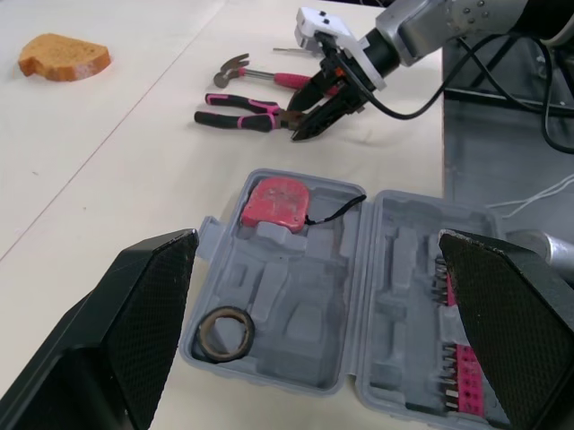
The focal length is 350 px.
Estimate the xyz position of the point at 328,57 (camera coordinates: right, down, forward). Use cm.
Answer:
(3.8, -15.5, 35.2)

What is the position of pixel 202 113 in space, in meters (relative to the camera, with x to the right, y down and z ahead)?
(-0.106, -0.119, 0.422)

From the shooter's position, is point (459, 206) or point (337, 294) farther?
point (459, 206)

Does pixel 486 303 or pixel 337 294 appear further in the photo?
pixel 337 294

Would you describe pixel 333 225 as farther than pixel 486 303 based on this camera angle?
Yes

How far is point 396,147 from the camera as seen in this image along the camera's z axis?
0.413m

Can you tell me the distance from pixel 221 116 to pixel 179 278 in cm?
36.3

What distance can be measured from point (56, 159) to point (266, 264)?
0.930 ft

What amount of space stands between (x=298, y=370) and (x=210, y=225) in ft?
0.456

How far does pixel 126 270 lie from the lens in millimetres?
69

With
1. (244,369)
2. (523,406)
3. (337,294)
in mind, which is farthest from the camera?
(337,294)

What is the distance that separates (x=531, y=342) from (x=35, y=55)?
1.990 feet

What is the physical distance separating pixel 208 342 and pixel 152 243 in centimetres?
20.4

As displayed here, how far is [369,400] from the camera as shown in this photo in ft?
0.756

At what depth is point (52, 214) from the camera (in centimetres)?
34.8

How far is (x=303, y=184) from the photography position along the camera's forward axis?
13.69 inches

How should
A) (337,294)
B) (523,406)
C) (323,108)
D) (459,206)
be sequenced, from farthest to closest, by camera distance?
(323,108), (459,206), (337,294), (523,406)

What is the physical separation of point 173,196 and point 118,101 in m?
0.197

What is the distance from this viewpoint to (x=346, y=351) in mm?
256

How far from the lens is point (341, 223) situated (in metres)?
0.335

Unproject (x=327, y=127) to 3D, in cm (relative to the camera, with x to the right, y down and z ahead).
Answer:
(4.3, -9.8, 40.7)

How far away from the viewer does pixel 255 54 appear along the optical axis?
0.540 m

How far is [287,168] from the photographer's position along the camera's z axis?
0.391 meters
